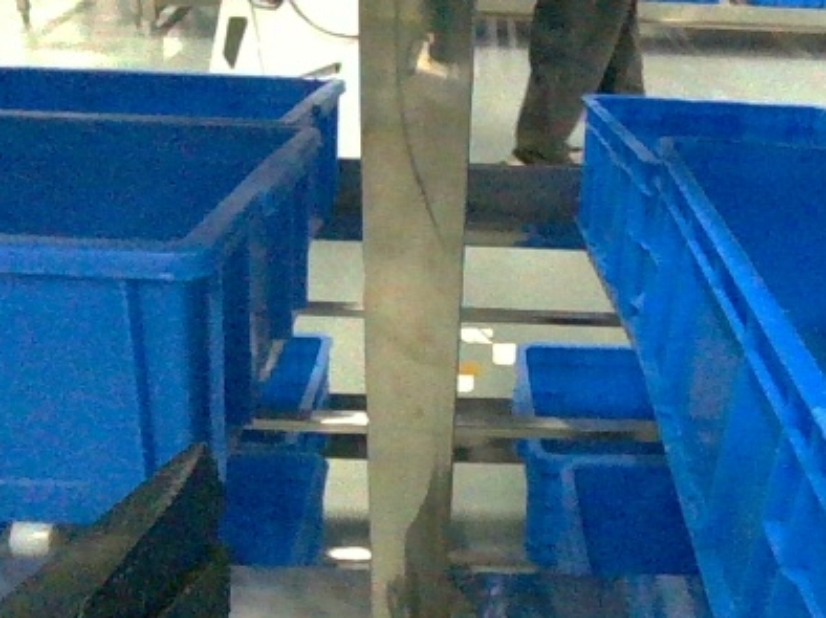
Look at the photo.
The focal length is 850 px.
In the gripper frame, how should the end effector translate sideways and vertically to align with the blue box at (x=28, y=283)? Move 239 mm to the left and 152 mm down.
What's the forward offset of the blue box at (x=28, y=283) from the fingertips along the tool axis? Around 284 mm to go.
